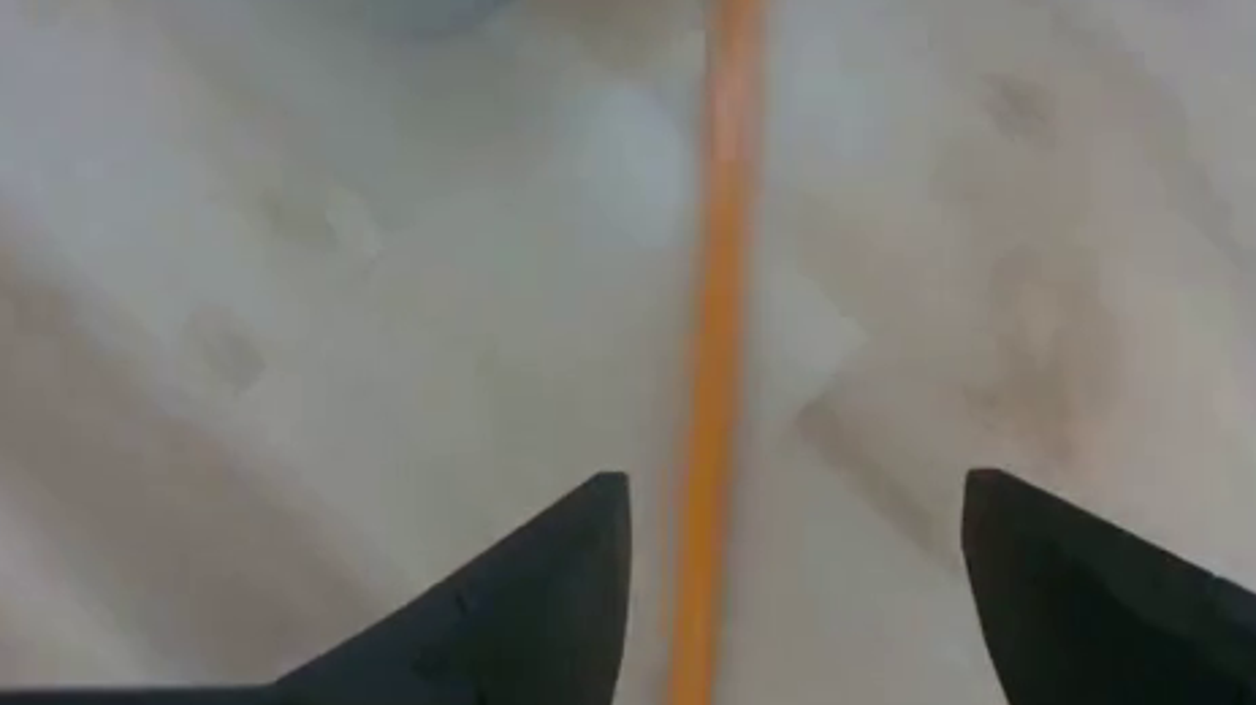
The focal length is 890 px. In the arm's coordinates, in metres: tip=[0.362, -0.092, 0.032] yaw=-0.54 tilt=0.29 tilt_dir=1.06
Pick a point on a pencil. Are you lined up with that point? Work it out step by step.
Pencil: pixel (717, 264)
Going straight down, the gripper lands at: (778, 437)
Gap right in the picture ≈ -0.011 m
Gap up in the picture ≈ 0.030 m
Picture right, in the arm's axes = (cos(yaw), sin(yaw)) = (cos(-0.54), sin(-0.54)) = (0.858, -0.514)
Picture up, in the arm's axes = (-sin(yaw), cos(yaw)) = (0.514, 0.858)
Move = gap right · picture right + gap up · picture up = -0.011 · (0.858, -0.514) + 0.030 · (0.514, 0.858) = (0.006, 0.031) m
Goal = tip + move = (0.362, -0.092) + (0.006, 0.031) = (0.368, -0.061) m
Distance to move = √(0.006² + 0.031²) = 0.032 m
Lined up (within 0.02 m)? 0.032 ≥ 0.02, so no
